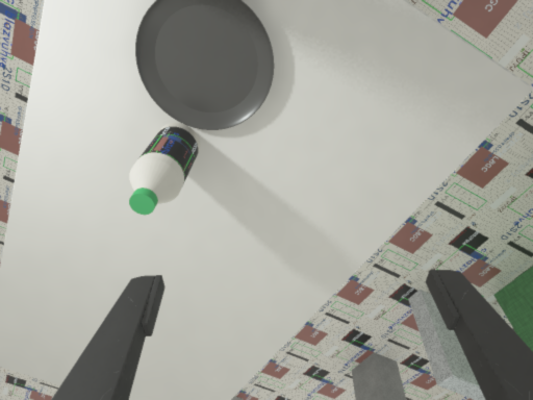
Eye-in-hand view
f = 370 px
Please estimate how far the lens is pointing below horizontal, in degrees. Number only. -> 56
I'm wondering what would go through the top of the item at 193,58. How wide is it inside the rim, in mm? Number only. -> 181
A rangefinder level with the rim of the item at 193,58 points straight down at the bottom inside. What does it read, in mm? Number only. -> 12
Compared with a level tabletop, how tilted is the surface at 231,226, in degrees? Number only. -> 0
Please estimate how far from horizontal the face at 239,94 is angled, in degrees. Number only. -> 1
